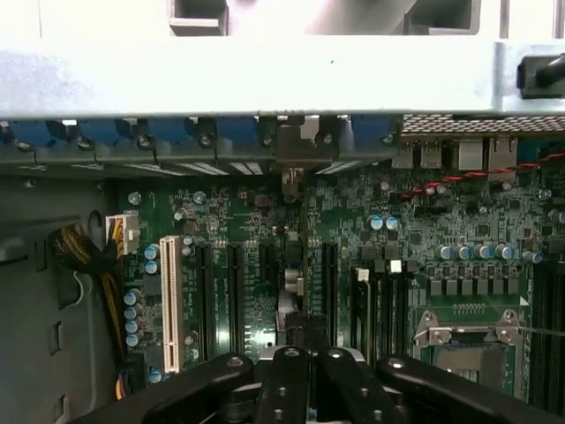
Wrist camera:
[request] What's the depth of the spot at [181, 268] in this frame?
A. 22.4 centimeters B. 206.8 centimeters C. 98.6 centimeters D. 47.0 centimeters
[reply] A
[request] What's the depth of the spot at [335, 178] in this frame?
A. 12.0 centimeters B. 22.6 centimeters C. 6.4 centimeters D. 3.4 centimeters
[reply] B
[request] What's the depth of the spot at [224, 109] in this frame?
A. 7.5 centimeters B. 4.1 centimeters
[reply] A
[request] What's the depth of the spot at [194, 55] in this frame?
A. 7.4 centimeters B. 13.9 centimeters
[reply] A
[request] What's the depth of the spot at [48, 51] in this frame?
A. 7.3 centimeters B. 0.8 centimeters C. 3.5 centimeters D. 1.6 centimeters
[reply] A
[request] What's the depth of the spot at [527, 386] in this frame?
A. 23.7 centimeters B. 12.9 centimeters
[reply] A
